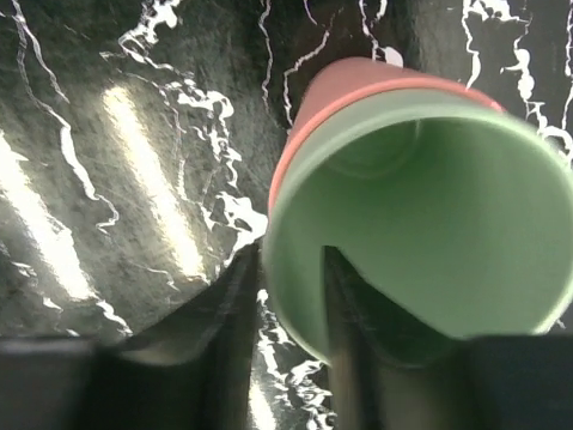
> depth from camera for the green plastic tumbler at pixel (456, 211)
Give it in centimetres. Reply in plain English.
In camera coordinates, the green plastic tumbler at pixel (456, 211) has a depth of 19.2 cm.
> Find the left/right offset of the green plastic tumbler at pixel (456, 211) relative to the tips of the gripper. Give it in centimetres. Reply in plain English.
Measured sideways from the fingers, the position of the green plastic tumbler at pixel (456, 211) is 6.8 cm right.
